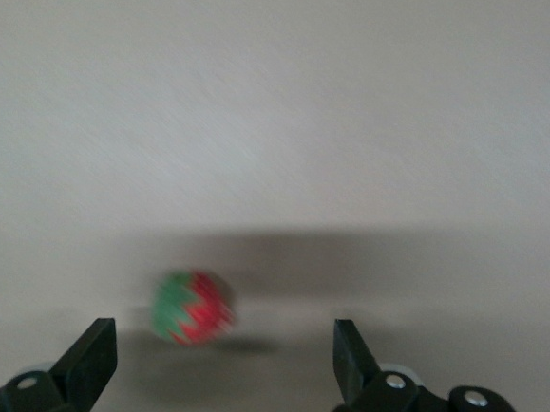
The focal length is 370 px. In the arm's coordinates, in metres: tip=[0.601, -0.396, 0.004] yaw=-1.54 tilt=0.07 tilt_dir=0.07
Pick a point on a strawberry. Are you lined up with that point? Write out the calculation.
Strawberry: at (192, 307)
Where the gripper would land: (226, 323)
Error right in the picture: about -0.014 m
Error up in the picture: about 0.010 m
Picture right, in the arm's axes = (cos(yaw), sin(yaw)) = (cos(-1.54), sin(-1.54)) = (0.031, -1.000)
Picture up, in the arm's axes = (-sin(yaw), cos(yaw)) = (1.000, 0.031)
Move = error right * picture right + error up * picture up = -0.014 * (0.031, -1.000) + 0.010 * (1.000, 0.031) = (0.010, 0.014) m
Goal = tip + move = (0.601, -0.396) + (0.010, 0.014) = (0.611, -0.382) m
Length of the move = sqrt(0.010^2 + 0.014^2) = 0.017 m
Lined up (within 0.02 m)? 0.017 < 0.02, so yes
